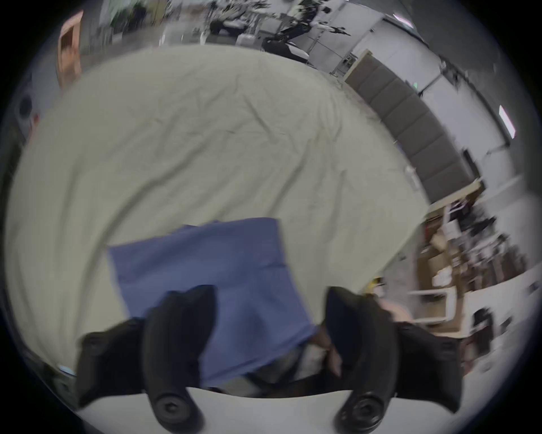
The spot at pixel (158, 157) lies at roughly 0.21 meters from the camera.
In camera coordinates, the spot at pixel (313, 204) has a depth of 0.29 meters.
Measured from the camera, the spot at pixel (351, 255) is 0.28 meters away.
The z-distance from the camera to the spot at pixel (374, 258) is 0.30 meters.
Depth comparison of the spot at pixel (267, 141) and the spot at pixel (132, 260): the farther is the spot at pixel (267, 141).
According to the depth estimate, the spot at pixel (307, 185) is 0.30 meters from the camera.
